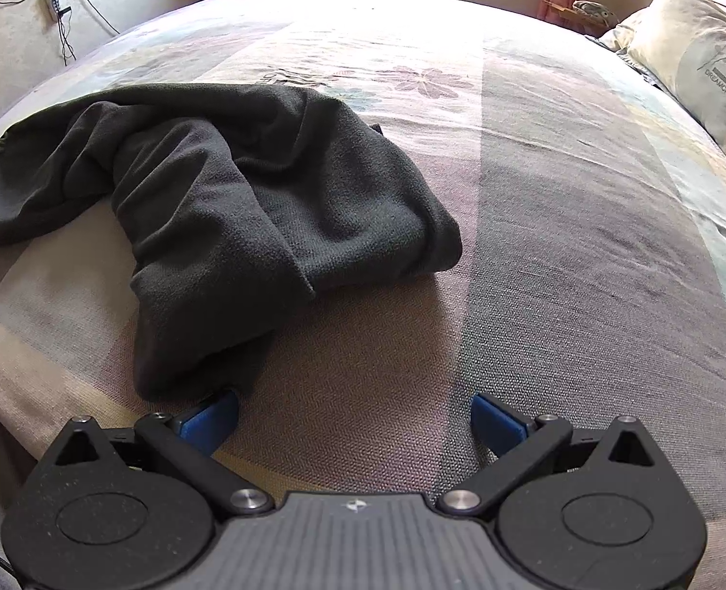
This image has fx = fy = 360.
> Do you see a bed anywhere?
Yes
